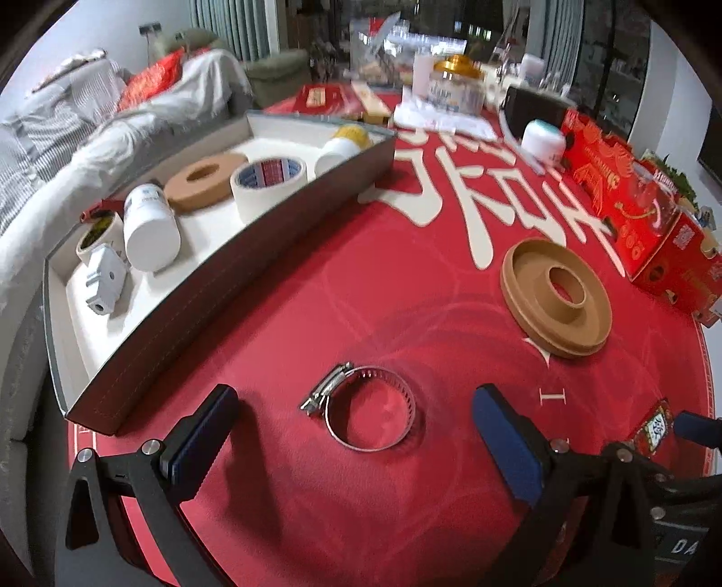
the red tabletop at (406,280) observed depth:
150 millimetres.
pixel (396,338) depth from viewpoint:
130 millimetres.
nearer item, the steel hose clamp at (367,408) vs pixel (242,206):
The steel hose clamp at (367,408).
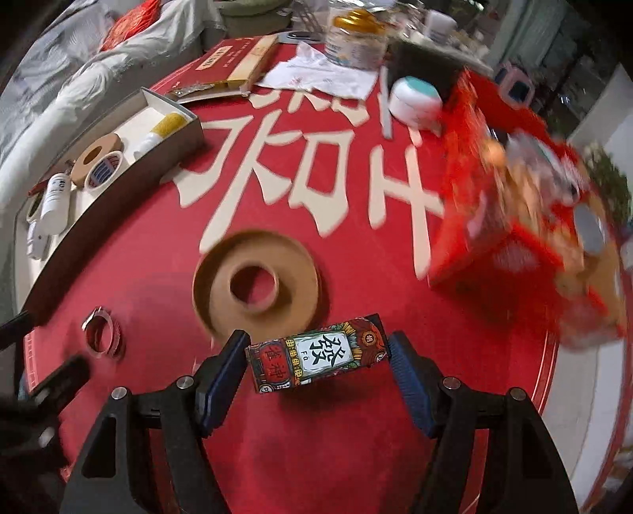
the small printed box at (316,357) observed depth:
104 millimetres.
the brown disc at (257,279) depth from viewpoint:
161 millimetres.
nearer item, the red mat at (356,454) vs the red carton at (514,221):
The red carton.
